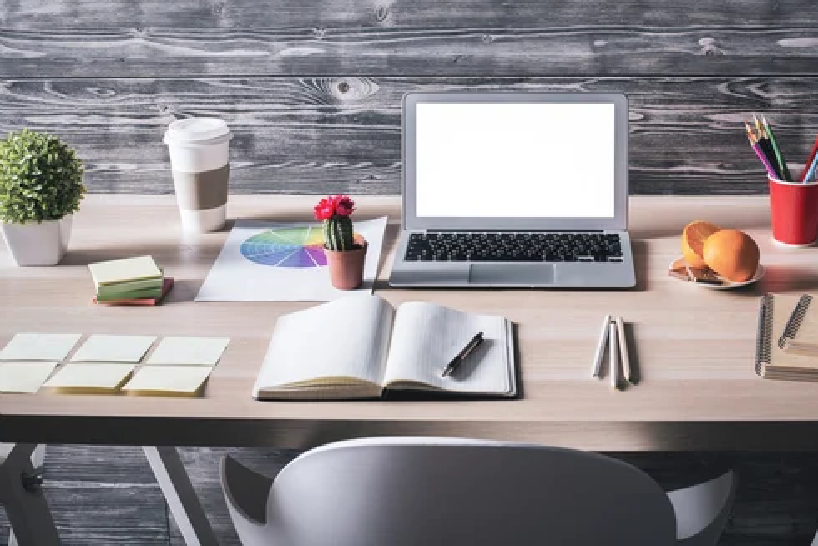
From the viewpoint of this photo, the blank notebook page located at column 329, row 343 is one hundred eighty-nine centimetres away.
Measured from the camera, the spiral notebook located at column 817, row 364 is one hundred eighty-five centimetres away.
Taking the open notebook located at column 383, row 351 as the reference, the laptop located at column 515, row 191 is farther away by thirty-four centimetres.
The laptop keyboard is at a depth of two hundred sixteen centimetres.
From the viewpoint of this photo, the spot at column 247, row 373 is one hundred eighty-seven centimetres away.
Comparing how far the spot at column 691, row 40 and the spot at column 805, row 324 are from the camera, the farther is the spot at column 691, row 40.
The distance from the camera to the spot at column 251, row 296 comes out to two hundred five centimetres.
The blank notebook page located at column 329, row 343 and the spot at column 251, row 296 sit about twenty centimetres from each other.
